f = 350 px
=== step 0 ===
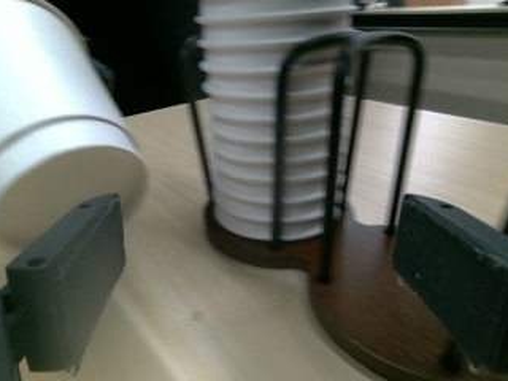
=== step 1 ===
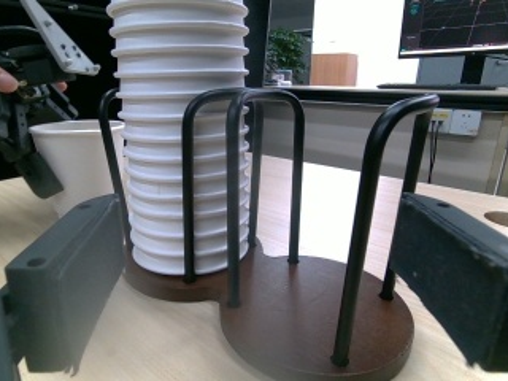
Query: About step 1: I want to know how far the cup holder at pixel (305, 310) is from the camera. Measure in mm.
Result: approximately 197 millimetres
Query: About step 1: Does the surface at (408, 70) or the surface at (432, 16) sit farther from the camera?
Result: the surface at (408, 70)
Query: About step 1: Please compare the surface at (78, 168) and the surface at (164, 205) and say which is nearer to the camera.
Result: the surface at (164, 205)
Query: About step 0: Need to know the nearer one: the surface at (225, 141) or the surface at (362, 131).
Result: the surface at (225, 141)
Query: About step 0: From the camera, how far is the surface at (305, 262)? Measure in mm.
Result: approximately 207 millimetres
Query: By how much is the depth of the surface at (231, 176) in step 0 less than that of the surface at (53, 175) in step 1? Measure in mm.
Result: 84 millimetres
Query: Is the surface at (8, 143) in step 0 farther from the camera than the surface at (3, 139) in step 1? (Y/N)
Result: N
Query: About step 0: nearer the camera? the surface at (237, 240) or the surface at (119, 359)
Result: the surface at (119, 359)
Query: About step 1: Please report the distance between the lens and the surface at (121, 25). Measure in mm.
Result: approximately 186 millimetres
